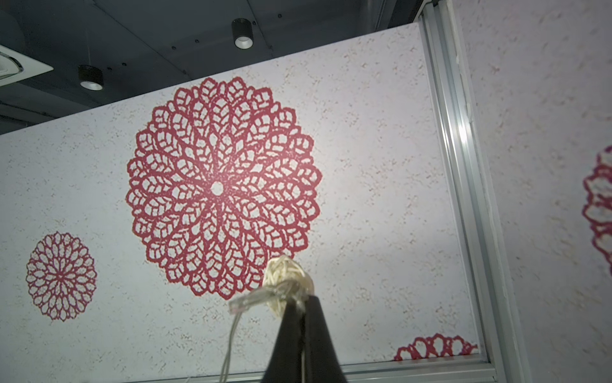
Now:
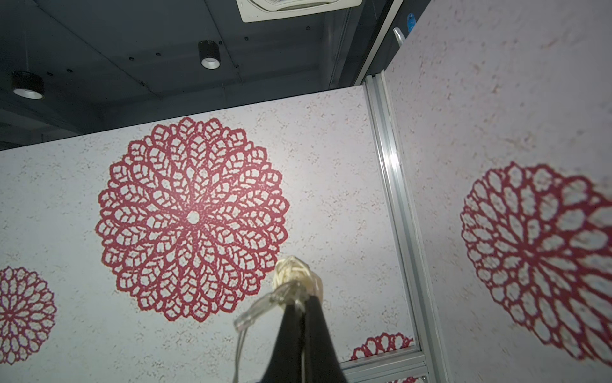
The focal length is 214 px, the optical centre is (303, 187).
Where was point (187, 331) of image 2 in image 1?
[213, 307]
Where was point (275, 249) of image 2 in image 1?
[305, 226]
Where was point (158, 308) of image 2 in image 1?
[185, 282]
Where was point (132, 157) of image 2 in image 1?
[156, 124]
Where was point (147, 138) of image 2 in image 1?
[170, 103]
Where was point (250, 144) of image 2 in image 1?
[276, 105]
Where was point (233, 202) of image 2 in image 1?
[259, 172]
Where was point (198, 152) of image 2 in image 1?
[221, 117]
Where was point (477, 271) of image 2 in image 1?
[610, 268]
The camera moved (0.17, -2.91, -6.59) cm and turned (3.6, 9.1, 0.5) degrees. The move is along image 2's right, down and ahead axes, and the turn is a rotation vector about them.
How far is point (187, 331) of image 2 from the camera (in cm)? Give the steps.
In image 1: (213, 307)
Lens distortion: small, but non-square pixels can throw off triangulation
Estimated depth: about 42.1 cm
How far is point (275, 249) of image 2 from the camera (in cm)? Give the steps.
In image 1: (305, 226)
Lens distortion: small
With the camera's turn undone = (305, 226) rotated by (-3.6, -9.1, -0.5) degrees = (271, 241)
Parallax in y = 241 - 249 = -8 px, too small to triangulate
Estimated depth: about 43.7 cm
